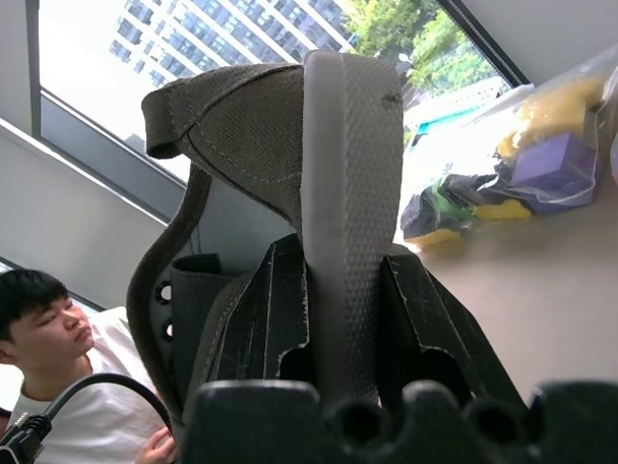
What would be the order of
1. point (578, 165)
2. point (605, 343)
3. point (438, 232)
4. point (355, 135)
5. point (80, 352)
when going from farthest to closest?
point (80, 352)
point (438, 232)
point (578, 165)
point (605, 343)
point (355, 135)

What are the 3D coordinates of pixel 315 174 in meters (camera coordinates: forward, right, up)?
(0.076, 0.001, 0.011)

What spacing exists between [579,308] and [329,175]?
31.2cm

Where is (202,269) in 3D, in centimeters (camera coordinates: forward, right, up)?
(13.5, -3.6, -1.2)

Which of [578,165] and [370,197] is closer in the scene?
[370,197]

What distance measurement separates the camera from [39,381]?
2.846ft

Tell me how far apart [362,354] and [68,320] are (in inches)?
38.27

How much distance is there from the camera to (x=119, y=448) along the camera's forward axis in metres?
0.835

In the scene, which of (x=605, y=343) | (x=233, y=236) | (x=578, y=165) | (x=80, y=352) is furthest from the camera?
(x=80, y=352)

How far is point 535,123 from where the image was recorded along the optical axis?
37.8 centimetres

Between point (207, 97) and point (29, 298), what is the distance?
945mm

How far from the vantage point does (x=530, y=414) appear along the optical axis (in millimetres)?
58

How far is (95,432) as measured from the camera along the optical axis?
837mm

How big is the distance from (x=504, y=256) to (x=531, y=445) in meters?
0.380

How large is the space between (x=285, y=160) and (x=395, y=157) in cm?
2.6

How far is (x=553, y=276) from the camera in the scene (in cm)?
34.0

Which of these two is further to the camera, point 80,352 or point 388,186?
point 80,352

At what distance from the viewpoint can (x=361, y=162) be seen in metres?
0.078

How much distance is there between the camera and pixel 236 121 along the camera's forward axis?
10.3 cm

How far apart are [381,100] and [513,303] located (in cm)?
33.0

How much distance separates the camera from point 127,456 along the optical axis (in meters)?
0.832

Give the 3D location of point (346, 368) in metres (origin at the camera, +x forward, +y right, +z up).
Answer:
(0.076, 0.007, -0.026)
